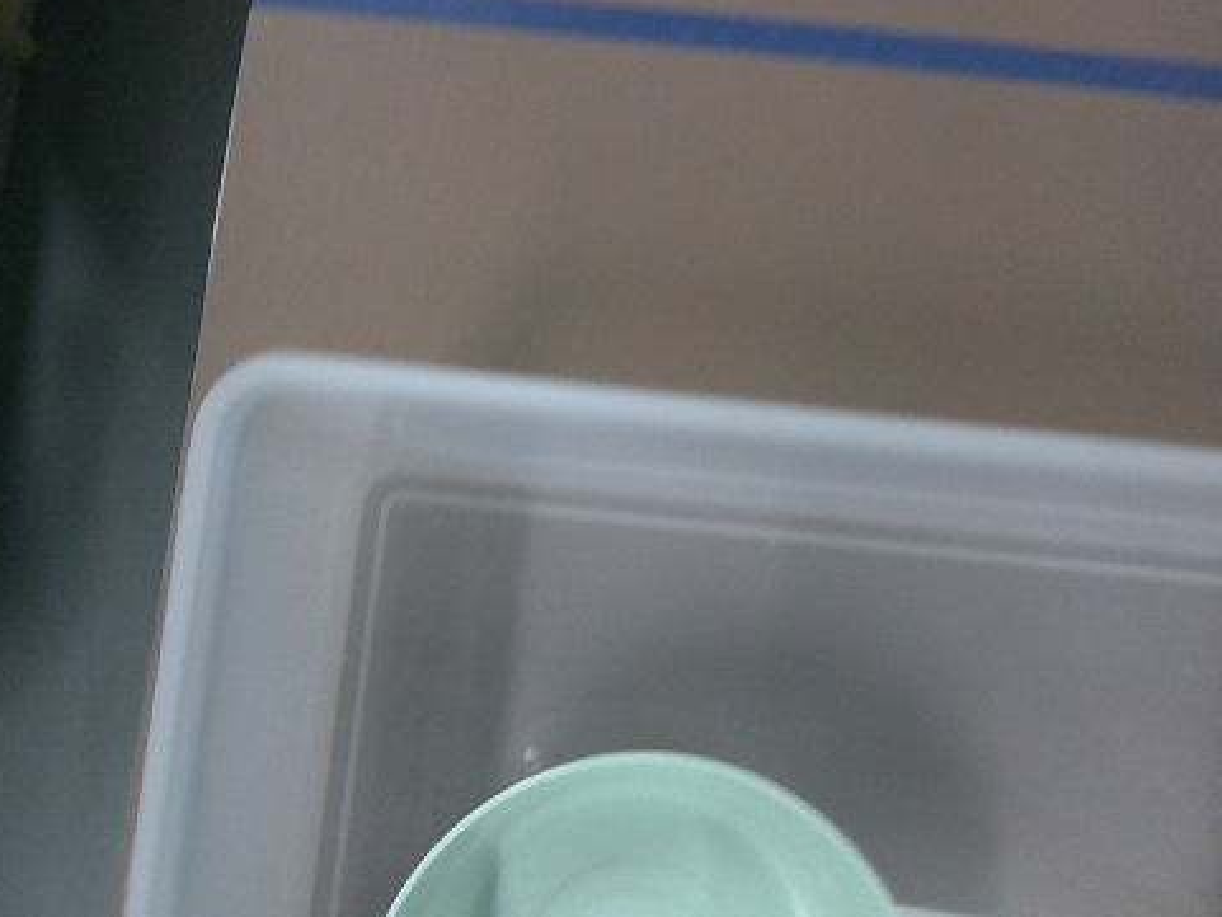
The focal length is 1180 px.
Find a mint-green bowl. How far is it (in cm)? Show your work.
Location: (628, 915)
Edges: (405, 883), (880, 883)
Span in the image = 880 - 405 = 475 px
Physical span ≈ 10.9 cm
Distance from the camera = focal length · physical span / span in the image = 1180 · 10.9 / 475 = 27.1 cm
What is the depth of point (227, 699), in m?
0.214
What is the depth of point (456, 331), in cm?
30.6
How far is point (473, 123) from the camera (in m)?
0.312
